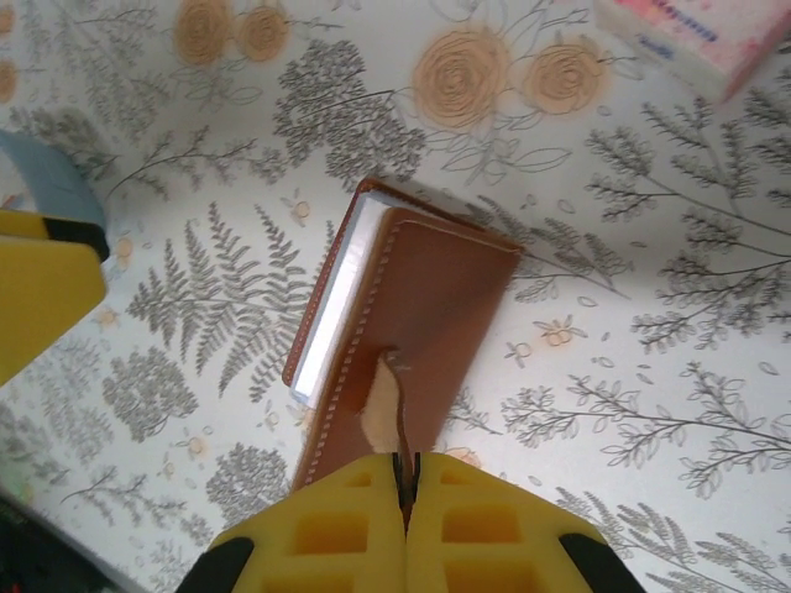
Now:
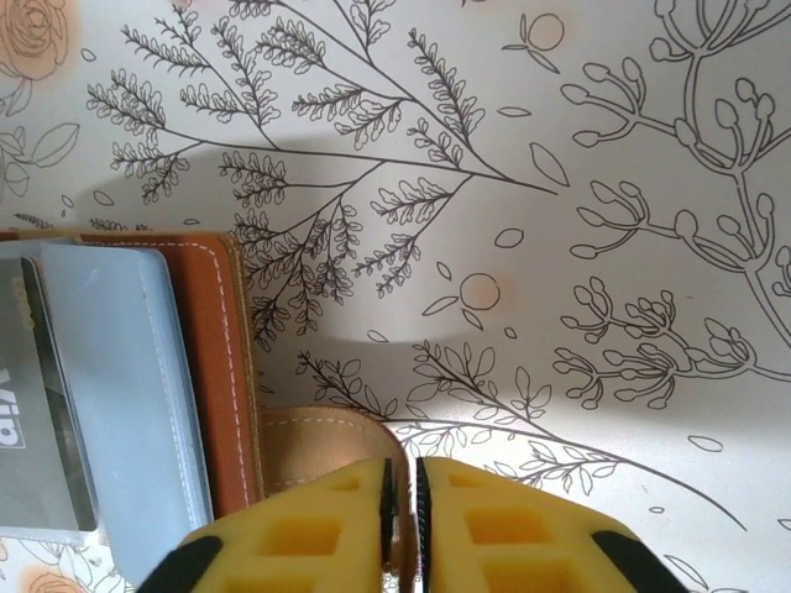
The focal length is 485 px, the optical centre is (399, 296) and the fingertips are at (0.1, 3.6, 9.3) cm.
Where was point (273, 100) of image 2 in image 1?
[753, 184]
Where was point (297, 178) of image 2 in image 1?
[749, 242]
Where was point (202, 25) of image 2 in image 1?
[714, 119]
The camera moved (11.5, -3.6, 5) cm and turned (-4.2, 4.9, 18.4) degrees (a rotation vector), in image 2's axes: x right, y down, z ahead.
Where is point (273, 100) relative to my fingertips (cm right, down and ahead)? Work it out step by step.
Same point in image 1: (753, 184)
Lens distortion: small
With the camera's turn undone = (753, 184) rotated by (4.2, -4.9, -18.4) degrees = (646, 56)
Disparity in x = 646 - 273 = 373 px
Pixels from centre = 646 - 399 = 247 px
Depth = (focal length × move right - pixels from centre × move ahead) / disparity = (485 × 11.5 - 247 × 5) / 373 = (5577.5 - 1235) / 373 = 4342.5 / 373 = 11.6 cm
Right of the camera = (x - centre x) × depth / focal length = (273 - 399) × 11.6 / 485 = -3.0 cm
Down from the camera = (y - centre y) × depth / focal length = (100 - 296) × 11.6 / 485 = -4.7 cm
Offset = (right, down, depth) - fingertips = (-3.0, -4.7, 11.6) - (0.1, 3.6, 9.3) = (-3.1, -8.3, 2.3) cm
Between the fingers? no
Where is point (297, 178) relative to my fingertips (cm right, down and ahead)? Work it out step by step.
Same point in image 1: (749, 242)
Lens distortion: small
With the camera's turn undone = (749, 242) rotated by (4.2, -4.9, -18.4) degrees = (657, 112)
Disparity in x = 657 - 297 = 360 px
Pixels from centre = 657 - 399 = 258 px
Depth = (focal length × move right - pixels from centre × move ahead) / disparity = (485 × 11.5 - 258 × 5) / 360 = (5577.5 - 1290) / 360 = 4287.5 / 360 = 11.9 cm
Right of the camera = (x - centre x) × depth / focal length = (297 - 399) × 11.9 / 485 = -2.5 cm
Down from the camera = (y - centre y) × depth / focal length = (178 - 296) × 11.9 / 485 = -2.9 cm
Offset = (right, down, depth) - fingertips = (-2.5, -2.9, 11.9) - (0.1, 3.6, 9.3) = (-2.6, -6.5, 2.6) cm
Between the fingers? no
